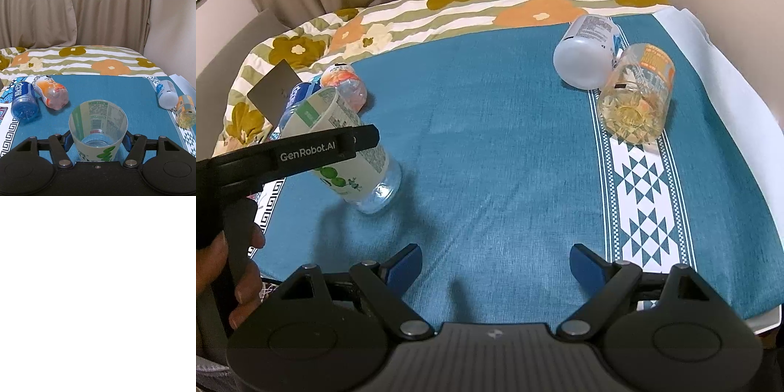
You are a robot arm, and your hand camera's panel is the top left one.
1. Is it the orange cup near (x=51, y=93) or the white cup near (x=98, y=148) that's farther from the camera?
The orange cup is the farther one.
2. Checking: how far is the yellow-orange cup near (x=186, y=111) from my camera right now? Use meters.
Roughly 0.213 meters.
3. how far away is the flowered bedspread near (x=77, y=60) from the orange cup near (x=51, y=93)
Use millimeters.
It comes to 734 millimeters.
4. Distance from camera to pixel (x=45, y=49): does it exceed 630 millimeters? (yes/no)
yes
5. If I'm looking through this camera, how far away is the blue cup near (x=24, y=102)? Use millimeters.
About 194 millimeters.
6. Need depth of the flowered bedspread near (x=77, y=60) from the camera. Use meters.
I'd say 0.885 meters.
